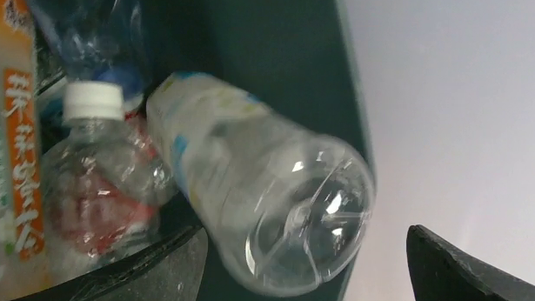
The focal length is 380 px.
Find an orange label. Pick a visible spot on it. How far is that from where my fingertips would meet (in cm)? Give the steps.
Where the fingertips would meet: pixel (305, 230), depth ≈ 14.8 cm
Orange label: pixel (18, 79), depth ≈ 15.3 cm
Forward = object depth − fingertip depth = 15.3 − 14.8 = 0.5 cm
Right of the fingertips ≈ -11.9 cm
Down from the fingertips ≈ -6.1 cm
Straight-line distance = √(forward² + right² + down²) = √(0.5² + (-11.9)² + (-6.1)²) = 13.4 cm
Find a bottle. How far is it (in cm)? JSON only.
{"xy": [274, 181], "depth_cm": 15.7}
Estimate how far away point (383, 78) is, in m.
0.29
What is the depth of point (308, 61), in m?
0.24
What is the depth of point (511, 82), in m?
0.26
